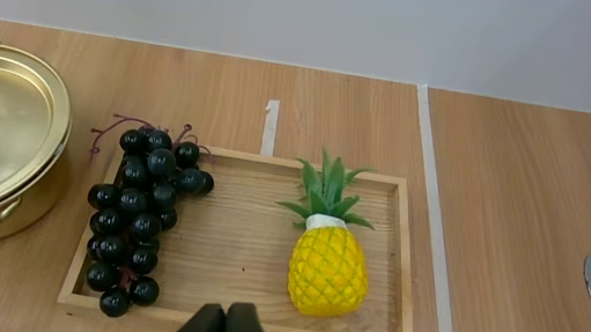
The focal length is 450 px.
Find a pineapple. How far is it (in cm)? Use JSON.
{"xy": [329, 283], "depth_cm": 30.7}
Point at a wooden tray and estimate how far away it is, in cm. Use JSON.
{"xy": [226, 252], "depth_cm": 37.0}
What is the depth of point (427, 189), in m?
0.436
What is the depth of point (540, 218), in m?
0.433
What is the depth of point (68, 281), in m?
0.328
